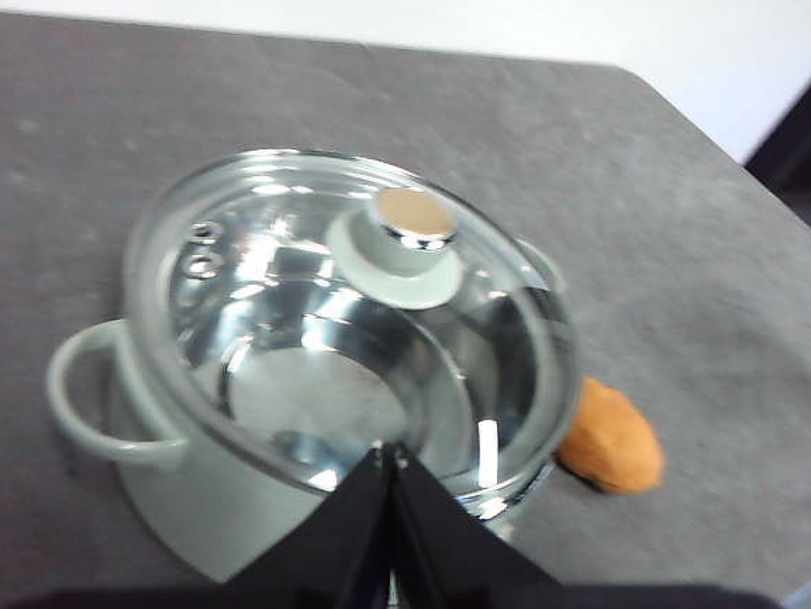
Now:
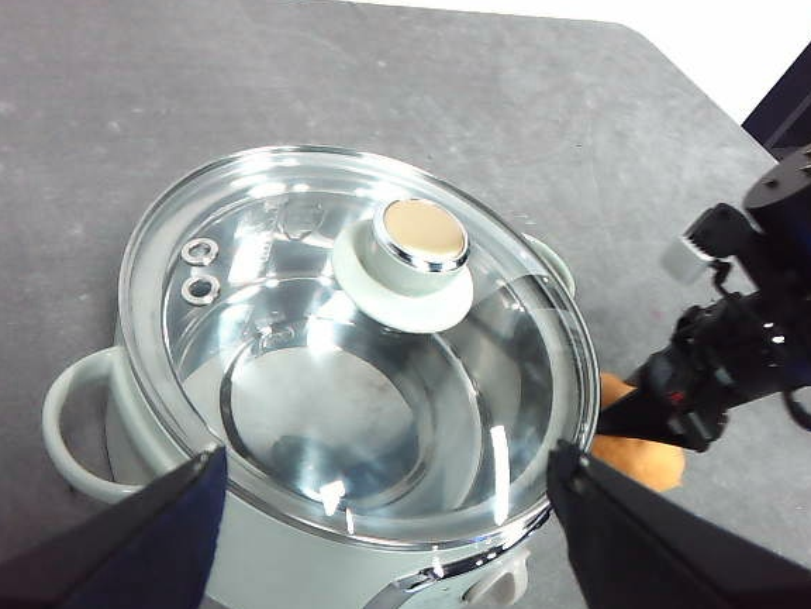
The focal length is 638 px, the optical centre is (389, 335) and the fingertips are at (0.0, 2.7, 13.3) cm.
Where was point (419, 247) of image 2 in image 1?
[409, 228]
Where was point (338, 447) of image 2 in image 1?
[331, 434]
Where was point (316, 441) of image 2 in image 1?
[310, 429]
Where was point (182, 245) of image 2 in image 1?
[189, 231]
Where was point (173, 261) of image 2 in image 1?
[180, 244]
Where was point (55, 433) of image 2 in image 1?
[60, 395]
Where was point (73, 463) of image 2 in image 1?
[77, 420]
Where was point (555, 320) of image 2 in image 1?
[538, 309]
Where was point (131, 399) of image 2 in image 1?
[133, 365]
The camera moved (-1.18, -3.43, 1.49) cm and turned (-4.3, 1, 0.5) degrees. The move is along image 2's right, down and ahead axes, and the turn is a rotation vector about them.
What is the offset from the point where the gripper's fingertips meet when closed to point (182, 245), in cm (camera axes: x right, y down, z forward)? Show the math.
In image 1: (189, 231)
Lens distortion: small
With the camera's turn undone = (189, 231) rotated by (4.3, -1, -0.5) degrees = (172, 182)
Disparity in y = 182 − 245 = -63 px
Pixels from centre = 182 − 335 = -153 px
Depth = (focal length × move down − pixels from centre × move ahead) / disparity = (638 × (-3.43) − (-153) × 1.49) / (-63) = (-2188.34 − (-227.97)) / (-63) = -1960.37 / (-63) = 31.1 cm
Right of the camera = (x − centre x) × depth / focal length = (182 − 389) × 31.1 / 638 = -10.1 cm
Down from the camera = (y − centre y) × depth / focal length = (245 − 335) × 31.1 / 638 = -4.4 cm
Offset = (right, down, depth) − fingertips = (-10.1, -4.4, 31.1) − (0.0, 2.7, 13.3) = (-10.1, -7.1, 17.8) cm
Is that point where the fingertips would close? no
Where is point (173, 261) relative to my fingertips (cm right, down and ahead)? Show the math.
In image 1: (180, 244)
Lens distortion: small
With the camera's turn undone = (180, 244) rotated by (4.3, -1, -0.5) degrees = (164, 196)
Disparity in y = 196 − 261 = -65 px
Pixels from centre = 196 − 335 = -139 px
Depth = (focal length × move down − pixels from centre × move ahead) / disparity = (638 × (-3.43) − (-139) × 1.49) / (-65) = (-2188.34 − (-207.11)) / (-65) = -1981.23 / (-65) = 30.5 cm
Right of the camera = (x − centre x) × depth / focal length = (173 − 389) × 30.5 / 638 = -10.3 cm
Down from the camera = (y − centre y) × depth / focal length = (261 − 335) × 30.5 / 638 = -3.5 cm
Offset = (right, down, depth) − fingertips = (-10.3, -3.5, 30.5) − (0.0, 2.7, 13.3) = (-10.3, -6.2, 17.2) cm
Is that point where the fingertips would close? no
